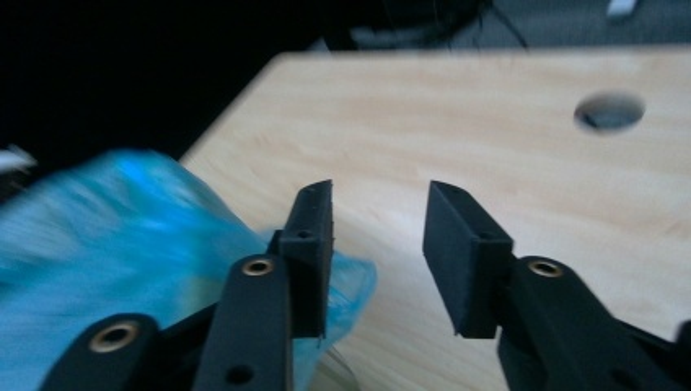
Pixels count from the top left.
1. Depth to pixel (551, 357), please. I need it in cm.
5.2 cm.
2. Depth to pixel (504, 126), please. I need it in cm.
35.0 cm.
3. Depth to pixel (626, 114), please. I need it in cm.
30.1 cm.
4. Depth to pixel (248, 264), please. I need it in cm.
7.1 cm.
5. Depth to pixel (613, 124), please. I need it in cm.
30.1 cm.
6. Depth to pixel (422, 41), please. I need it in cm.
157.5 cm.
